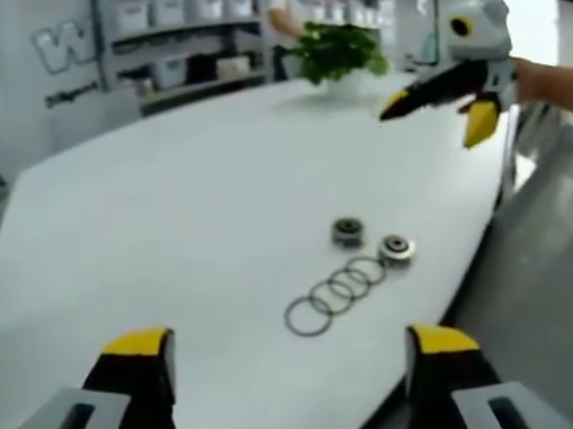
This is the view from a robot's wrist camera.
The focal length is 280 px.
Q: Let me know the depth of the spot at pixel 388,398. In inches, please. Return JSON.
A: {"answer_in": 7.4}
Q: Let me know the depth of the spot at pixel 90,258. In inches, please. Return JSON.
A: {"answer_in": 13.4}
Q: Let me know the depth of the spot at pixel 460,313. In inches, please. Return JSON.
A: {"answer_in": 10.2}
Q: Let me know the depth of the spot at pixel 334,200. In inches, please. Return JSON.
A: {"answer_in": 16.7}
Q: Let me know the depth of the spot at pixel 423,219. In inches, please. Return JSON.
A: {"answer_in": 14.5}
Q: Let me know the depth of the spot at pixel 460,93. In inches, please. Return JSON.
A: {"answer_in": 10.2}
